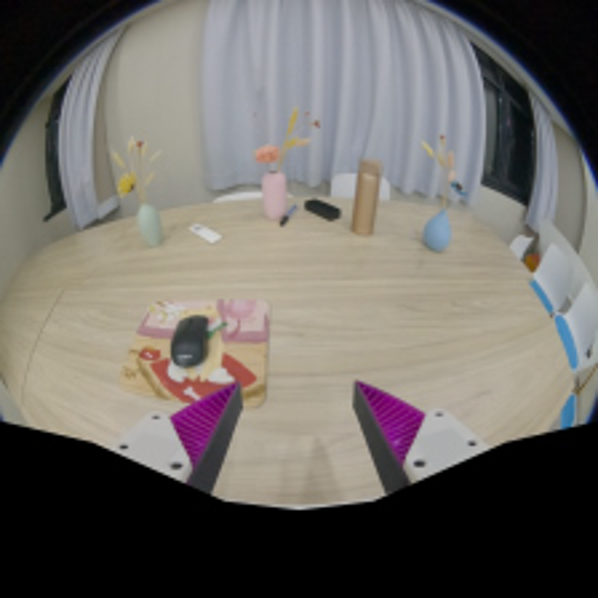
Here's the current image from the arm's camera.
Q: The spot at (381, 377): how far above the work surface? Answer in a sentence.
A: Relative to the work surface, the height of the spot at (381, 377) is 0.0 centimeters.
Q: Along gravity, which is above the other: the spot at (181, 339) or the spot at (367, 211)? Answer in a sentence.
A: The one that's higher is the spot at (367, 211).
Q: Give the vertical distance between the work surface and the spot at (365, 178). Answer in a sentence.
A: The spot at (365, 178) is 16.9 centimeters above the work surface.
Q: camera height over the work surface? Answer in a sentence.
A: The lens's height over the work surface is 30.8 centimeters.
